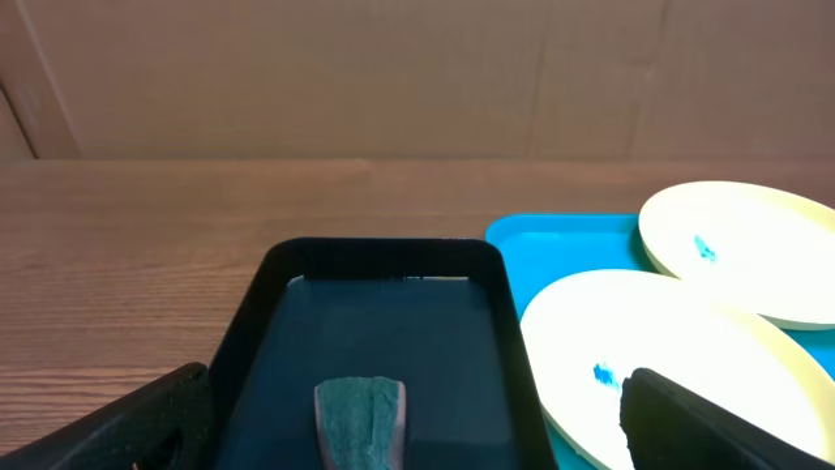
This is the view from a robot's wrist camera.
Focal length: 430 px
> Right or left: which way to slide the gripper toward the green sponge? Answer in JSON.
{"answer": "left"}
> Would the jaws have to travel up or down in the wrist-cam image to be aimed directly at the green sponge? Answer in JSON.
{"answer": "down"}
> Advance the TCP 50 mm along its approach direction: would it remain short of the green sponge? Answer in JSON.
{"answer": true}
